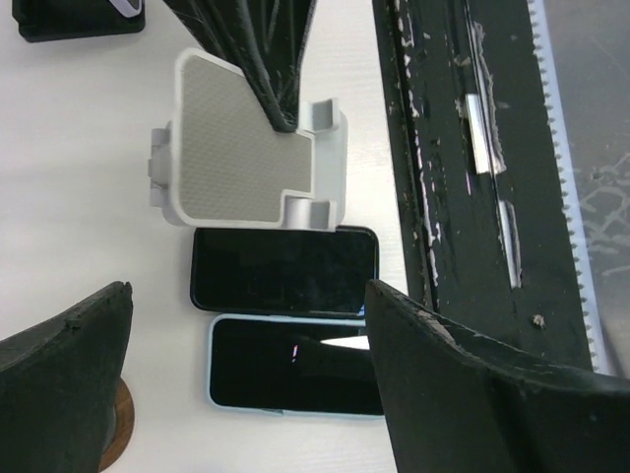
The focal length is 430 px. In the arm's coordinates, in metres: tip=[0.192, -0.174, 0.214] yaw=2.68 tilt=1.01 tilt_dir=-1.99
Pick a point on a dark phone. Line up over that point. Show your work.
Dark phone: at (265, 271)
Spot straight below the gripper: (268, 290)
Error right in the picture ≈ -0.002 m
Error up in the picture ≈ 0.016 m
Picture right, in the arm's axes = (cos(yaw), sin(yaw)) = (cos(2.68), sin(2.68)) = (-0.895, 0.445)
Picture up, in the arm's axes = (-sin(yaw), cos(yaw)) = (-0.445, -0.895)
Move = error right × picture right + error up × picture up = -0.002 × (-0.895, 0.445) + 0.016 × (-0.445, -0.895) = (-0.005, -0.015) m
Goal = tip + move = (0.192, -0.174) + (-0.005, -0.015) = (0.187, -0.189) m
Distance to move = √((-0.005)² + (-0.015)²) = 0.016 m
Lined up before moving (within 0.02 m)? 0.016 < 0.02, so yes
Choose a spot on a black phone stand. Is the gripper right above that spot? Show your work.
Black phone stand: at (53, 20)
Spot straight below the gripper: (268, 290)
Error right in the picture ≈ -0.188 m
Error up in the picture ≈ 0.241 m
Picture right, in the arm's axes = (cos(yaw), sin(yaw)) = (cos(2.68), sin(2.68)) = (-0.895, 0.445)
Picture up, in the arm's axes = (-sin(yaw), cos(yaw)) = (-0.445, -0.895)
Move = error right × picture right + error up × picture up = -0.188 × (-0.895, 0.445) + 0.241 × (-0.445, -0.895) = (0.061, -0.299) m
Goal = tip + move = (0.192, -0.174) + (0.061, -0.299) = (0.253, -0.473) m
Distance to move = √(0.061² + (-0.299)²) = 0.305 m
Lined up (within 0.02 m)? 0.305 ≥ 0.02, so no
